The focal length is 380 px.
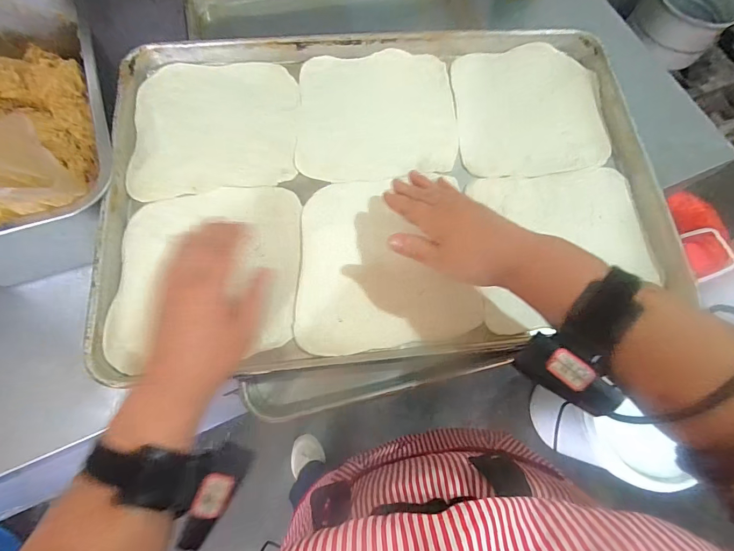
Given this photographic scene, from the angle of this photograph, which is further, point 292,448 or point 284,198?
point 292,448

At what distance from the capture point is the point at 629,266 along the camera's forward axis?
16.52 inches

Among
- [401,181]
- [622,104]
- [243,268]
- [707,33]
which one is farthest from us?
[707,33]

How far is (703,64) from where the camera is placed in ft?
3.957

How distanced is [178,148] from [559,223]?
449 mm

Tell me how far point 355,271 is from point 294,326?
8.6 cm

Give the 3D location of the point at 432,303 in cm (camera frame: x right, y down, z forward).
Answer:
(7.0, 3.0, 40.2)

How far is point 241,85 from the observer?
0.475m

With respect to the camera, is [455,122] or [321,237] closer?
[321,237]

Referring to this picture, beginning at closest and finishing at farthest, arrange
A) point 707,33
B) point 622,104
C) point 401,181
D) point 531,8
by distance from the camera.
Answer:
1. point 401,181
2. point 622,104
3. point 531,8
4. point 707,33

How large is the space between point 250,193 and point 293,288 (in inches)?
4.79

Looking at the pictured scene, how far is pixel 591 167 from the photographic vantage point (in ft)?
1.474

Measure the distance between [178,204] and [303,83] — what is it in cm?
21.8

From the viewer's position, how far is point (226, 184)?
426mm

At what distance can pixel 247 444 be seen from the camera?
1.141 metres

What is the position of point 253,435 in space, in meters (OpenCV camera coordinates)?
(-0.352, 0.492, 1.158)

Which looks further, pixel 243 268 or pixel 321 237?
pixel 321 237

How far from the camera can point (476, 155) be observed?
1.494 feet

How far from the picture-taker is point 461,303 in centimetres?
39.5

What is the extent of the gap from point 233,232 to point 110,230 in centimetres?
16.3

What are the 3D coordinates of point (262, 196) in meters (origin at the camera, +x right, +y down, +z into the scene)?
(-0.117, -0.089, 0.419)

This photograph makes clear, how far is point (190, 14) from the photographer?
524 millimetres

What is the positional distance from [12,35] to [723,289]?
1798mm
